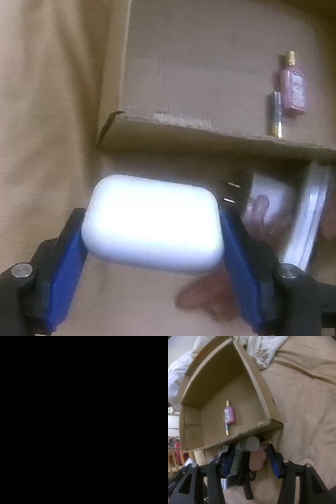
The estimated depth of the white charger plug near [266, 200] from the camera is 0.20 metres.
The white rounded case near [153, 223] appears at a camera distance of 0.10 metres.
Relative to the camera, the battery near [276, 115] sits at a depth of 0.24 metres.
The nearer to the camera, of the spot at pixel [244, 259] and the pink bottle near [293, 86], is the spot at pixel [244, 259].
